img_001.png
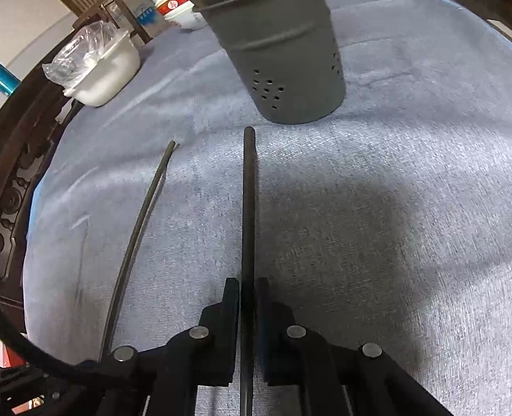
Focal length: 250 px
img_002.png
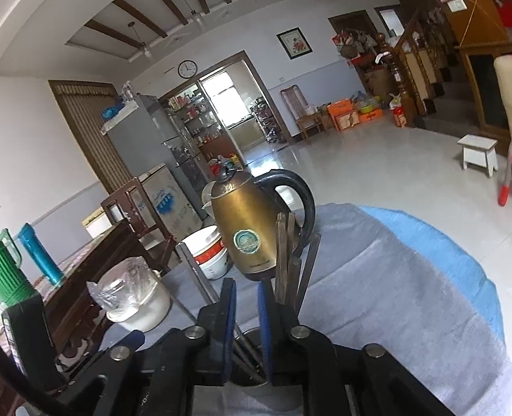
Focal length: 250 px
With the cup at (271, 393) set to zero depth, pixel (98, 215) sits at 139.0 cm.
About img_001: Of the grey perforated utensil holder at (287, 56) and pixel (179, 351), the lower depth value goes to pixel (179, 351).
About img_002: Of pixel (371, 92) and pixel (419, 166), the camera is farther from pixel (371, 92).
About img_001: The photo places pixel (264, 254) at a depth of 13.5 cm.
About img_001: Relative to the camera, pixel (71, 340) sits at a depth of 16.4 cm.
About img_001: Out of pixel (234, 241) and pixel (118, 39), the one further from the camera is pixel (118, 39).
